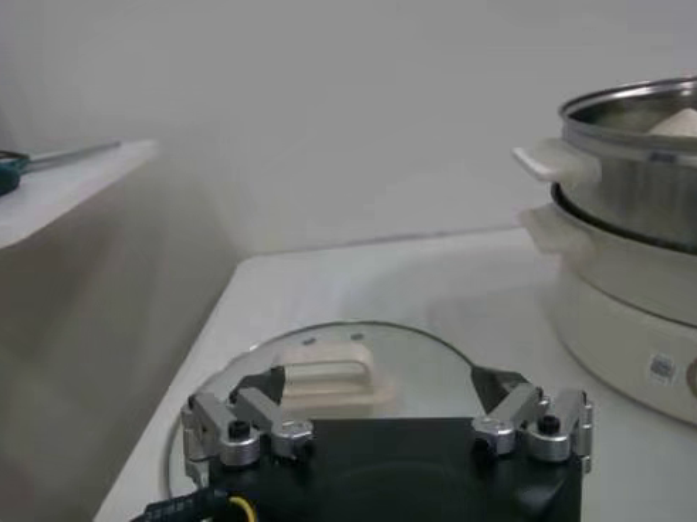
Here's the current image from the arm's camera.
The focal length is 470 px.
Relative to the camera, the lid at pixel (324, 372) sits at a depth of 0.388 m.
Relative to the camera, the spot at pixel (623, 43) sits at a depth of 0.611 m.
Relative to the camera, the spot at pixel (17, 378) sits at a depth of 0.860 m.
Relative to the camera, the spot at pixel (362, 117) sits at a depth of 0.661 m.
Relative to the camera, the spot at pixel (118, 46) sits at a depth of 0.625 m.
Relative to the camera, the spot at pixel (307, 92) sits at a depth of 0.648 m.
